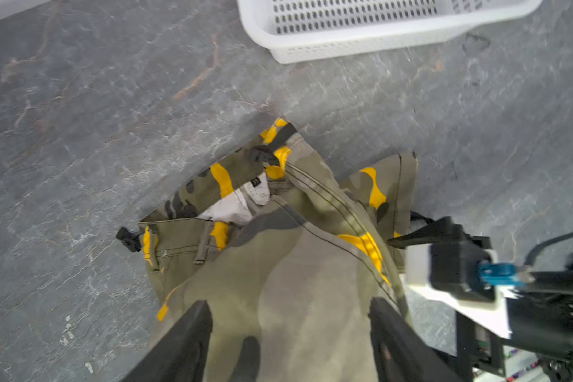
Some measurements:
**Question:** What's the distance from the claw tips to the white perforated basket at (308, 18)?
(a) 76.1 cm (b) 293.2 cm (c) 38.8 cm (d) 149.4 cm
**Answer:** (c)

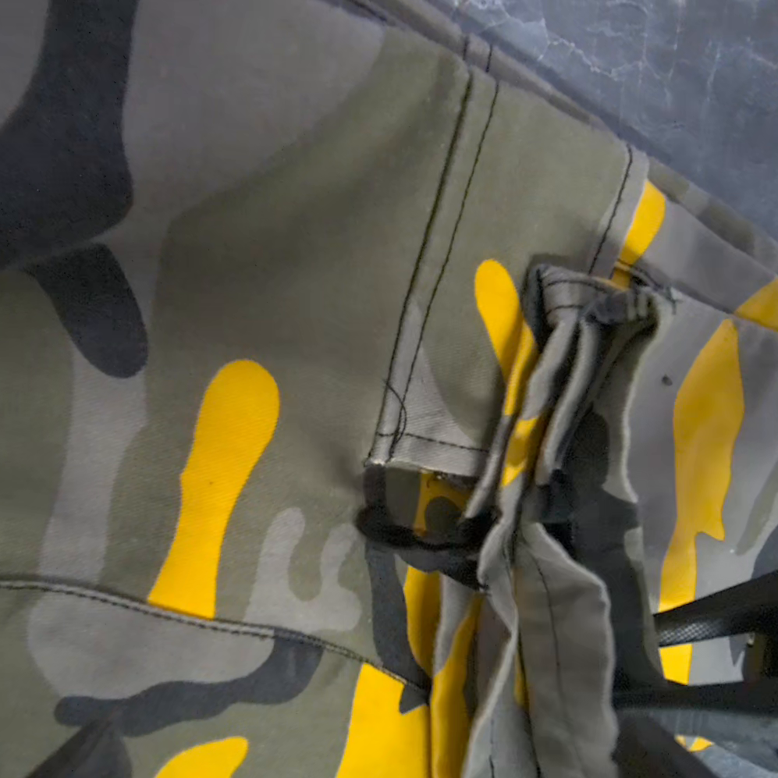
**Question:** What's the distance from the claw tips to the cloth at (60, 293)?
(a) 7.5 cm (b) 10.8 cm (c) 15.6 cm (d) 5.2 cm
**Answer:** (b)

